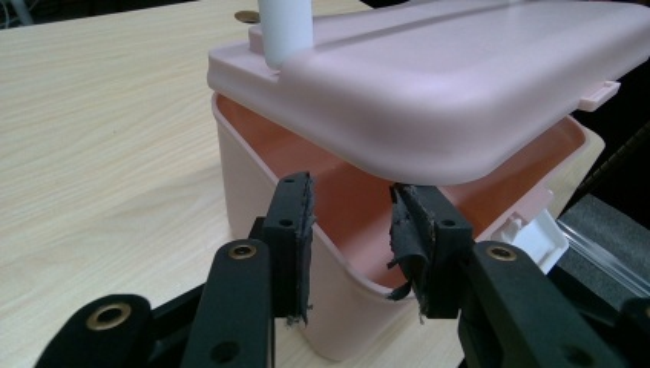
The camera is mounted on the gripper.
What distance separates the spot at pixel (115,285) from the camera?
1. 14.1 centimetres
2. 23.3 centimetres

2

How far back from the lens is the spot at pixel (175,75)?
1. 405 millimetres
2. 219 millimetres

1

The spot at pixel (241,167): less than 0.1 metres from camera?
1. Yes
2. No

2

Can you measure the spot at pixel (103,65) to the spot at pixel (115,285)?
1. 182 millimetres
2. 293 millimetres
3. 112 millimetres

2

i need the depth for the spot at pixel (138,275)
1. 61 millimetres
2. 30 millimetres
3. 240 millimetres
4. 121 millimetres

3

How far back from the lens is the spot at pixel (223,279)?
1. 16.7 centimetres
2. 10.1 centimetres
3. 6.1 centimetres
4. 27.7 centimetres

3

